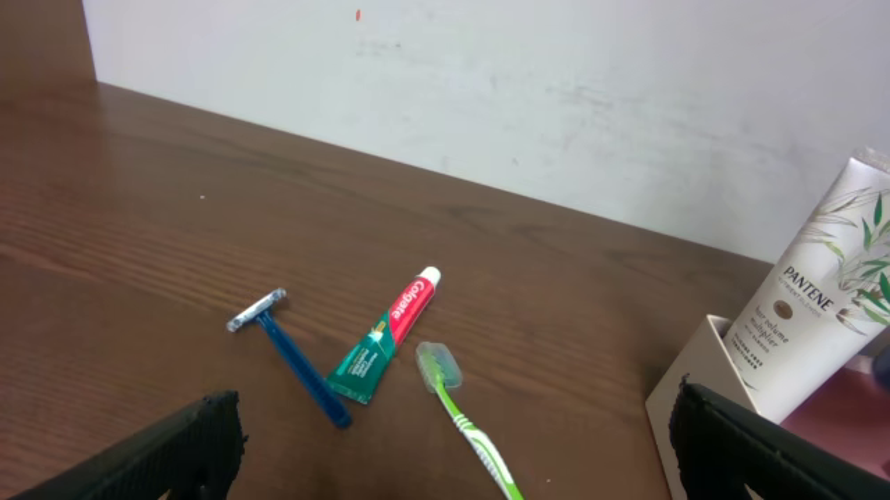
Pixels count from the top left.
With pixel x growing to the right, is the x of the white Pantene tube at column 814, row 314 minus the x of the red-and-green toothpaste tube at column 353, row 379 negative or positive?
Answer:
Positive.
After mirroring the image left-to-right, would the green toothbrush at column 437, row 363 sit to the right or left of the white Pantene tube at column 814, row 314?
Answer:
Right.
